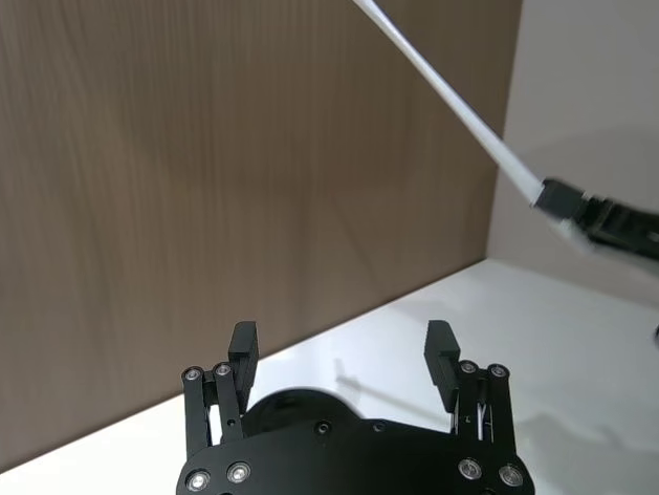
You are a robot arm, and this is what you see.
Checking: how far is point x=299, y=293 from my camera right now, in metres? Looks like 0.456m.
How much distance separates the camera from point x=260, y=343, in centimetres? Roughly 44.1cm.
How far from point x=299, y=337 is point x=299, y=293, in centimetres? My estimate is 5.6cm.
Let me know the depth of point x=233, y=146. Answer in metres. Depth: 0.364m.
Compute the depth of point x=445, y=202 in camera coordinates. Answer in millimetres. Close to 604mm.
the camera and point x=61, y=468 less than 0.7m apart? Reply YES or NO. YES
